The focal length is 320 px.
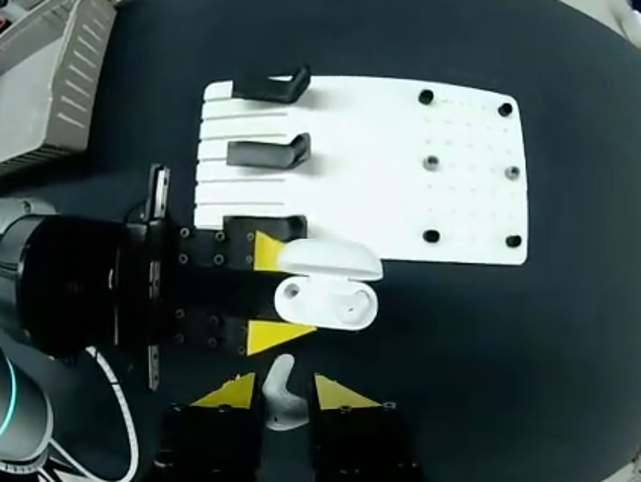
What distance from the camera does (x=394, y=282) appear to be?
264 millimetres

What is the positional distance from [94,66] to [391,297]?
0.414m

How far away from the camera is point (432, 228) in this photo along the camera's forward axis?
0.254 m

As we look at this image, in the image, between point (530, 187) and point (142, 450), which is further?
point (142, 450)

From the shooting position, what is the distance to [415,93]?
25.4cm

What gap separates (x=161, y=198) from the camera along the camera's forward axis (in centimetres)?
16.6

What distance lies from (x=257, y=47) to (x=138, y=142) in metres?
0.153

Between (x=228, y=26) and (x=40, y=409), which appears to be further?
(x=228, y=26)

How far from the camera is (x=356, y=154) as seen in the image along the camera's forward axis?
0.846 ft

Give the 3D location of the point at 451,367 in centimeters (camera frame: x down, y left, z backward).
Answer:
(11.3, -12.3, -26.1)

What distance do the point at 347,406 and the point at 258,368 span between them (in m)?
0.201

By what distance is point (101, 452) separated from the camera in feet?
0.932

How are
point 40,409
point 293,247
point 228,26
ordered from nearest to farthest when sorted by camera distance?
point 293,247 → point 40,409 → point 228,26

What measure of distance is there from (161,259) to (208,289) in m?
0.031

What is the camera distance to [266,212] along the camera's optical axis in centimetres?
26.3

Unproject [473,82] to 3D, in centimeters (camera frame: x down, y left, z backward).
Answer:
(-15.3, -15.1, -25.9)

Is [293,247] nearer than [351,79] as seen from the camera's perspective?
Yes

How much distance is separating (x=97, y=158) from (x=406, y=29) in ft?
1.155

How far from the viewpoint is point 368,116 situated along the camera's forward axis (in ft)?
0.842

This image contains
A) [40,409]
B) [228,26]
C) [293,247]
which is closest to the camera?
[293,247]

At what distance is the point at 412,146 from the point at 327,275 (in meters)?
0.160

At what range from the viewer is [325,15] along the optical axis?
268mm

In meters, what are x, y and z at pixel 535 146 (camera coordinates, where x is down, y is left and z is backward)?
(-0.094, -0.214, -0.255)
